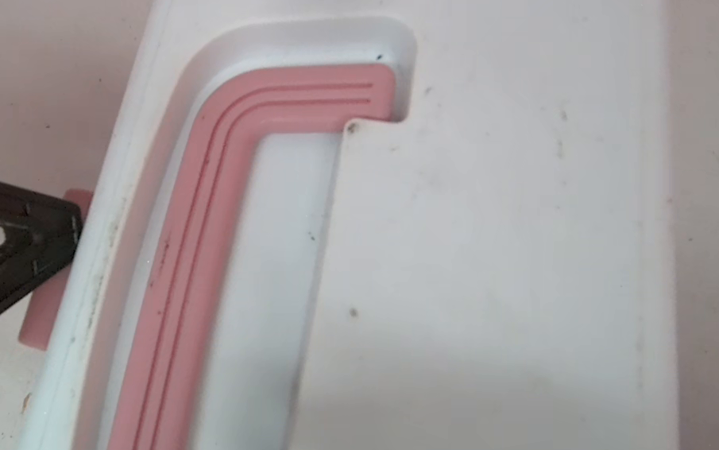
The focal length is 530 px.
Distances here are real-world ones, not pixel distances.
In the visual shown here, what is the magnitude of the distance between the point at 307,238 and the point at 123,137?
6.2 centimetres

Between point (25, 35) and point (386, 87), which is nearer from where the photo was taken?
point (386, 87)

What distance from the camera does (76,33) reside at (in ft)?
0.964

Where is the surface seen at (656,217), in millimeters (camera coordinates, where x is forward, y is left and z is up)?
(146, -62, 2)

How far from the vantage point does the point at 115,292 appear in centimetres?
13.5

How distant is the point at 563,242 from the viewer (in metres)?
0.141

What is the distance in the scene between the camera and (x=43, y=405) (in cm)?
12.4

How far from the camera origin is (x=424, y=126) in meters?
0.146

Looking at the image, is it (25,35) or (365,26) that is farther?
(25,35)

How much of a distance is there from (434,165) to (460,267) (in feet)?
0.080

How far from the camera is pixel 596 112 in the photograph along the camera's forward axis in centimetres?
15.2

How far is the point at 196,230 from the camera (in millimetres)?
143

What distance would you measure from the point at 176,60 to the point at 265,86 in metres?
0.030

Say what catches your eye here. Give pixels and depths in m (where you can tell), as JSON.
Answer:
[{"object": "pink latch", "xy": [42, 316]}, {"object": "pink handle", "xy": [177, 274], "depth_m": 0.140}]

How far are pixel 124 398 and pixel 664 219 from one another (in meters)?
0.134

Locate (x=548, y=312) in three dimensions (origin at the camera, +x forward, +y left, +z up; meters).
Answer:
(0.135, -0.038, -0.018)

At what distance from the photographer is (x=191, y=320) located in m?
0.137

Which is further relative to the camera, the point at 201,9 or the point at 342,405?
the point at 201,9
